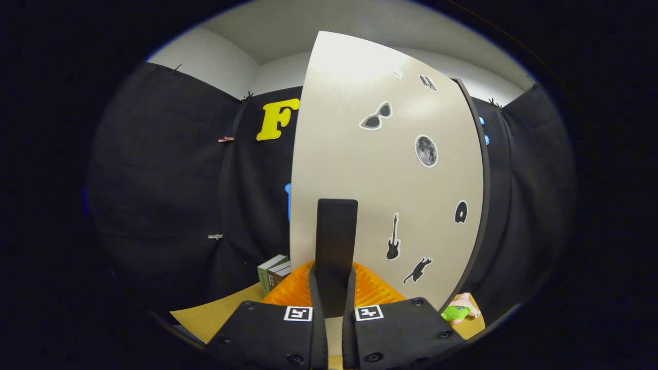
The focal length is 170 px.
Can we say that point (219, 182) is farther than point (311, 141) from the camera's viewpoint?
Yes

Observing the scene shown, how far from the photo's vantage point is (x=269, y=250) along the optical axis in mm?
772

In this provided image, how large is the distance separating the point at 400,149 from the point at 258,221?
80.1cm

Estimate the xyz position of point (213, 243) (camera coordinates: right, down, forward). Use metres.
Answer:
(-0.697, 0.344, 0.753)

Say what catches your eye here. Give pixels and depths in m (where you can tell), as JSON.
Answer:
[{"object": "orange basket", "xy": [372, 290], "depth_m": 0.094}, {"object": "pale cabinet door", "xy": [385, 169], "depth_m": 0.160}, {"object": "dark upright handle", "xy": [336, 246], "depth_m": 0.123}, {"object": "wooden table", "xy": [220, 314]}]

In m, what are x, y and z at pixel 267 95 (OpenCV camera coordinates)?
(-0.436, -0.726, 0.878)

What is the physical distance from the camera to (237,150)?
87.6 centimetres

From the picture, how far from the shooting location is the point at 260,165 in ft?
2.727

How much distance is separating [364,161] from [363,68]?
6.08 inches

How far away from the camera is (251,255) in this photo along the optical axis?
790mm

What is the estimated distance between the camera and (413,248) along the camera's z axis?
0.533 ft

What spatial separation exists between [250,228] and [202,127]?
0.726 m

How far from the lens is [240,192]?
0.842m

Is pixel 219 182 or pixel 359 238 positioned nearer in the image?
pixel 359 238

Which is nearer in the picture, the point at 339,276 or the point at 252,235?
the point at 339,276

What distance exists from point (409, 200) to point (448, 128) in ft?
0.417

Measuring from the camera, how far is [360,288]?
9.9 centimetres

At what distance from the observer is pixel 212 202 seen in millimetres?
795
